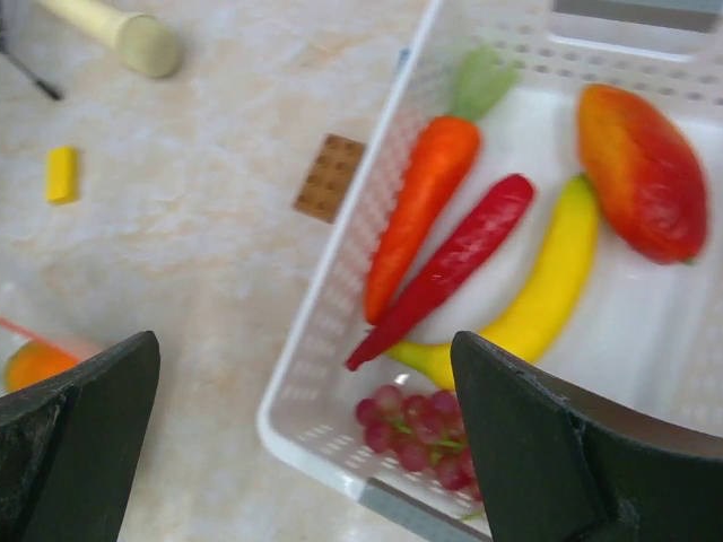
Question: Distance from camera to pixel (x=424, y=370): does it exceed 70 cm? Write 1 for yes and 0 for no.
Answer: 0

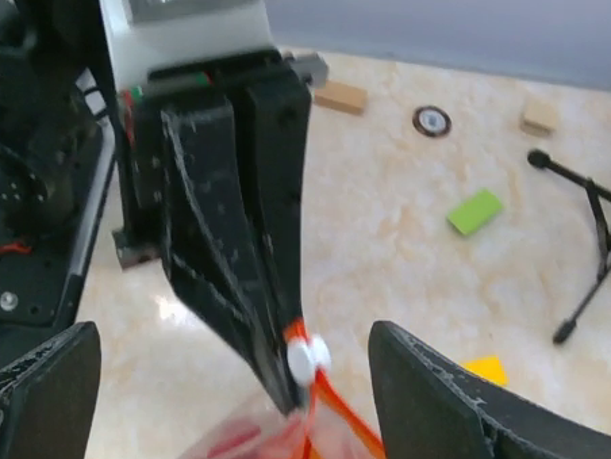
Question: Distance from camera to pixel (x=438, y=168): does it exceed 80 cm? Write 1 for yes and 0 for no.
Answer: 0

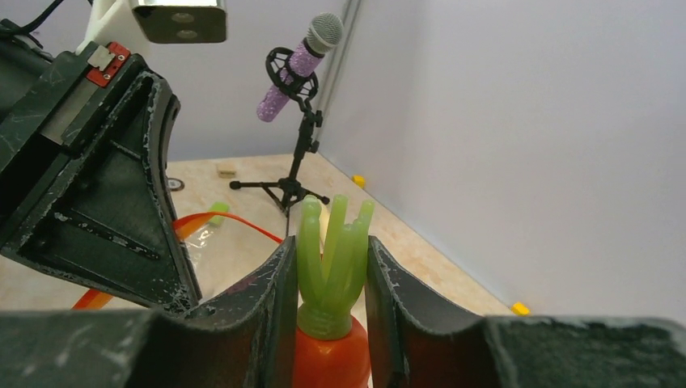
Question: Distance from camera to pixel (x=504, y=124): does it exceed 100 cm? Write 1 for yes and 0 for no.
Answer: 0

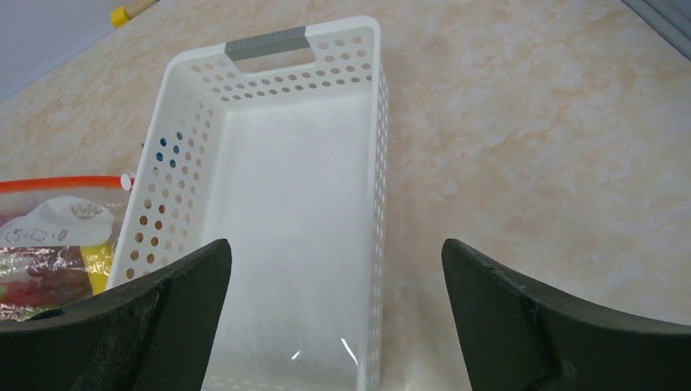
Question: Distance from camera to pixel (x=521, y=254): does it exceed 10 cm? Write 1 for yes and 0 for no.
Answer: 1

